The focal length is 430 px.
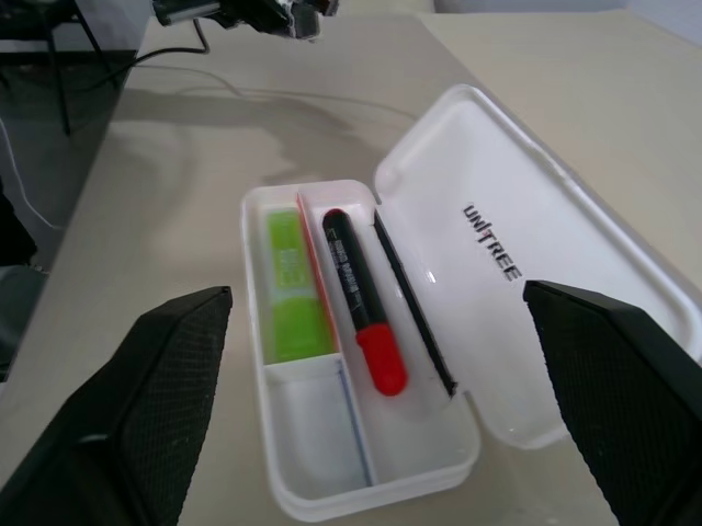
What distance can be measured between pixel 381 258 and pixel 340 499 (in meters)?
0.149

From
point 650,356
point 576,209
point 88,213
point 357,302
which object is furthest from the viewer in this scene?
point 88,213

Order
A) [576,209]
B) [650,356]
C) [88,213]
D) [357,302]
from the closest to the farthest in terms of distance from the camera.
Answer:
[650,356], [576,209], [357,302], [88,213]

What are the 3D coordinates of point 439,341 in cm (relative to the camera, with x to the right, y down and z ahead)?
(4.9, 4.1, 22.7)

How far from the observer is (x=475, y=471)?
0.180 metres

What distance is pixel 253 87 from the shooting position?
43.2 centimetres

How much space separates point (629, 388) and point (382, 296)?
0.187 m

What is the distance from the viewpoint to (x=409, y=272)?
0.846 ft

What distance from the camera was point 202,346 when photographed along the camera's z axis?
3.22 inches

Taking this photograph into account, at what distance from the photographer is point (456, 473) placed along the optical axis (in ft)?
0.562

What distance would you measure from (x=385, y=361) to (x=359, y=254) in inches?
2.79

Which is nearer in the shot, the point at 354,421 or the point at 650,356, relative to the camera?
the point at 650,356

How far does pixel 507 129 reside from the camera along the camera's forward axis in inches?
8.82

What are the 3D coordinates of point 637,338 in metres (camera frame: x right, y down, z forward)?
(0.046, 0.012, 0.068)

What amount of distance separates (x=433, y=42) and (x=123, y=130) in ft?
1.289

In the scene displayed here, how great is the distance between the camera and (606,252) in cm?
16.9

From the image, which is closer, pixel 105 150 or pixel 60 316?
pixel 60 316

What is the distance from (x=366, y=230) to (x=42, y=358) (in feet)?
0.648

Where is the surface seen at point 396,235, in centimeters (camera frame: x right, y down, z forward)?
(3.3, -1.8, 27.5)

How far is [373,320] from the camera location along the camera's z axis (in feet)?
0.731

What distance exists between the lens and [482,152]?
234 mm

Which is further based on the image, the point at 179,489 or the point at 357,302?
the point at 357,302

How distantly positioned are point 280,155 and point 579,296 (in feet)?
0.999
